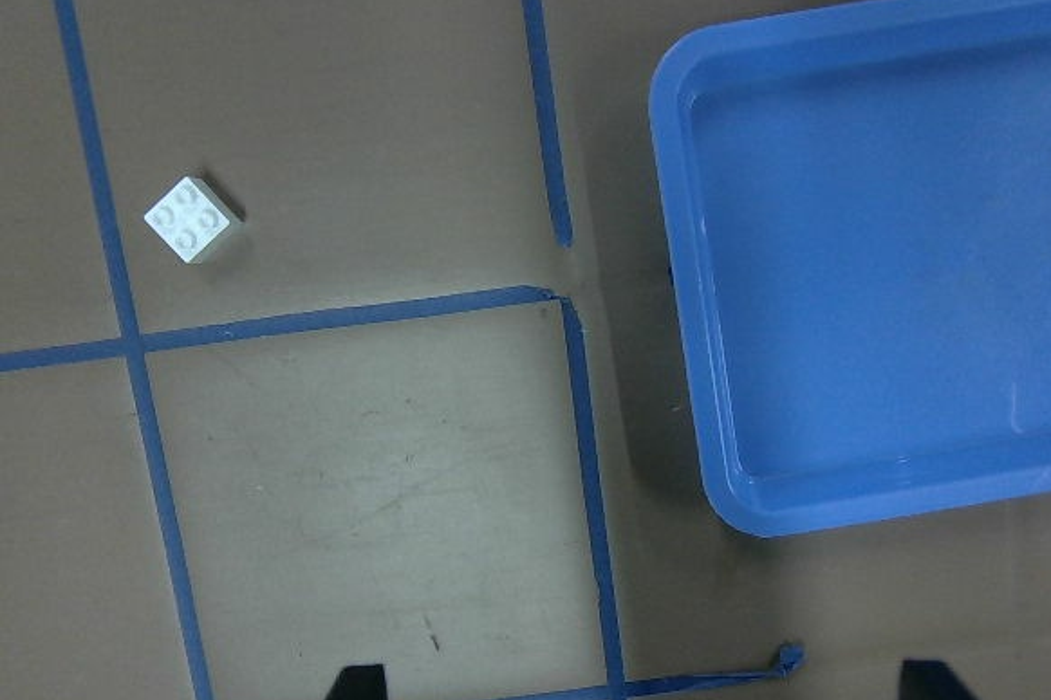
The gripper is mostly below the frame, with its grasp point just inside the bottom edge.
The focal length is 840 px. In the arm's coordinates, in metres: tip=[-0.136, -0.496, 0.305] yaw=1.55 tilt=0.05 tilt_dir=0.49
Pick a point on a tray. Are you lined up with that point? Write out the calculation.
Tray: pixel (923, 258)
Going straight down, the gripper lands at: (590, 388)
Gap right in the picture ≈ 0.185 m
Gap up in the picture ≈ 0.072 m
Picture right, in the arm's axes = (cos(yaw), sin(yaw)) = (cos(1.55), sin(1.55)) = (0.021, 1.000)
Picture up, in the arm's axes = (-sin(yaw), cos(yaw)) = (-1.000, 0.021)
Move = gap right * picture right + gap up * picture up = 0.185 * (0.021, 1.000) + 0.072 * (-1.000, 0.021) = (-0.068, 0.187) m
New position = tip + move = (-0.136, -0.496) + (-0.068, 0.187) = (-0.204, -0.309) m
Distance to move = sqrt((-0.068)^2 + 0.187^2) = 0.199 m
Lined up (within 0.02 m)? 0.199 >= 0.02, so no
